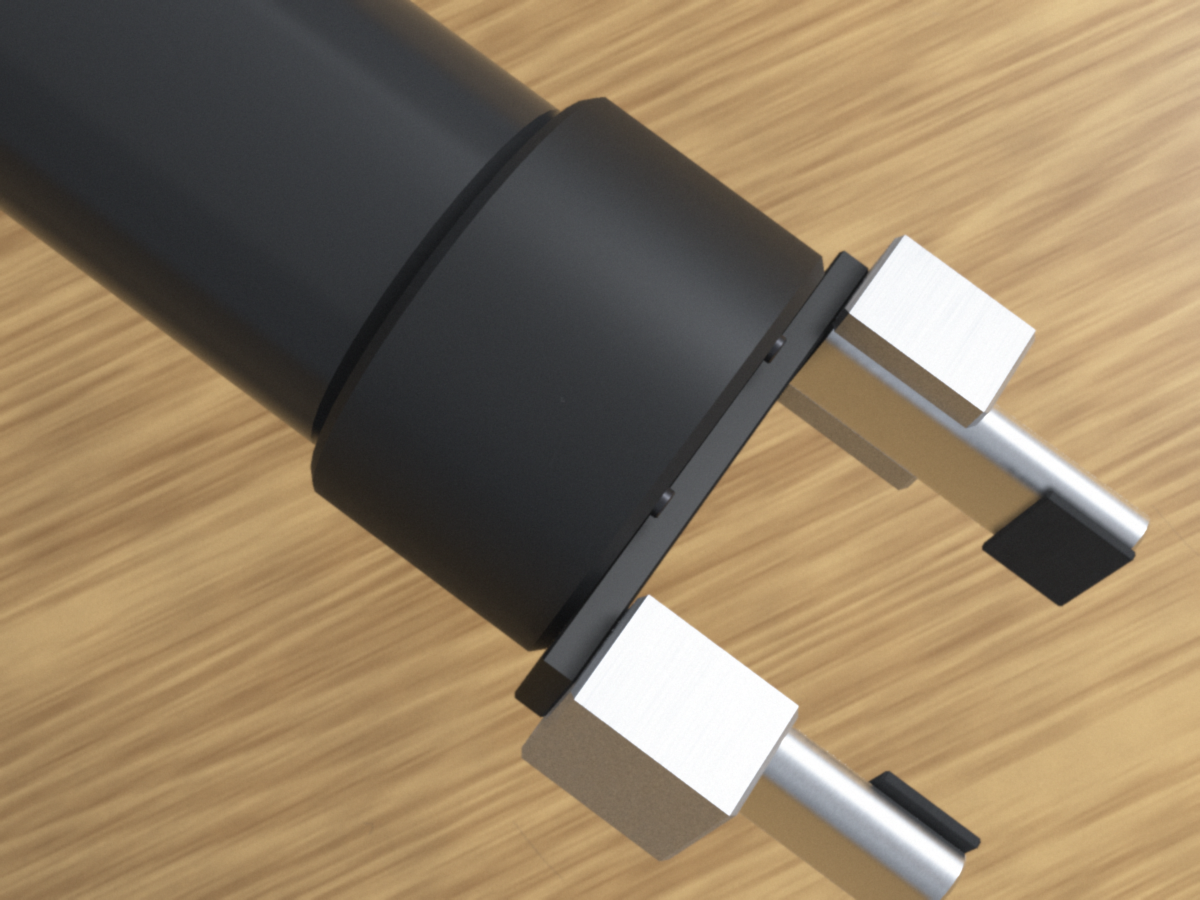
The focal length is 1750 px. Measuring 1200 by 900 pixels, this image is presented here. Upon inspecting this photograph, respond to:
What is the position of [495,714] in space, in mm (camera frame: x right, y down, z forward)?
(-30, 75, 497)

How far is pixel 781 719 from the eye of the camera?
24.9 centimetres

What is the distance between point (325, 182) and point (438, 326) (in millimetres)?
28

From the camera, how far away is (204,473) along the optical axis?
0.508 m

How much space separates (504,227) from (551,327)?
0.016 metres

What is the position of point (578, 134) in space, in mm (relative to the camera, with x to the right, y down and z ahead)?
(-3, -46, 255)

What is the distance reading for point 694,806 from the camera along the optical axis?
24.6 cm

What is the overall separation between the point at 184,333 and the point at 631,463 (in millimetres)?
76

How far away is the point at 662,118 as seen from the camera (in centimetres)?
52.4

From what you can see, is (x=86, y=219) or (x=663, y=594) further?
(x=663, y=594)

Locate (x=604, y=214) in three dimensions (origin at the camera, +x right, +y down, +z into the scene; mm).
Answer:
(1, -33, 249)

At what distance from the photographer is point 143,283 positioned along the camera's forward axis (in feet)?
0.869

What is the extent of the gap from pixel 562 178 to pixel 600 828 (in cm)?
28.2

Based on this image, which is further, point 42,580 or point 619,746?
point 42,580

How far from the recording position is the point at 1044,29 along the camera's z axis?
20.76 inches

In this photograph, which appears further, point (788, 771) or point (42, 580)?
point (42, 580)

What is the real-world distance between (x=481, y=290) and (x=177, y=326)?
0.055m

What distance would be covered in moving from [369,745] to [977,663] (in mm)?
174

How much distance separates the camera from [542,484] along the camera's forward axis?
0.245 m

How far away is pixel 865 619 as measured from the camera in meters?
0.500

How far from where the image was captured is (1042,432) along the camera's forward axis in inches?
20.01
